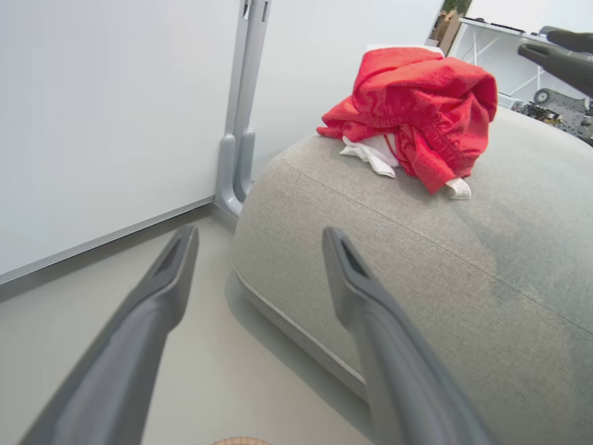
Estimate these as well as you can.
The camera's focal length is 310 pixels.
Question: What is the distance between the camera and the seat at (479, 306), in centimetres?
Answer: I'd say 30.5 centimetres.

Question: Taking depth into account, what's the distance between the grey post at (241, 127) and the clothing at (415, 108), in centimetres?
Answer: About 44.7 centimetres.

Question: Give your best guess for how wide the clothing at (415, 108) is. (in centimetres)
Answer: 16.4 centimetres, roughly.

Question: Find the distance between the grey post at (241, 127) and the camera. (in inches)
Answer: 28.8 inches.

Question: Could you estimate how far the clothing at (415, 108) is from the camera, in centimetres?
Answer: Approximately 34.7 centimetres.

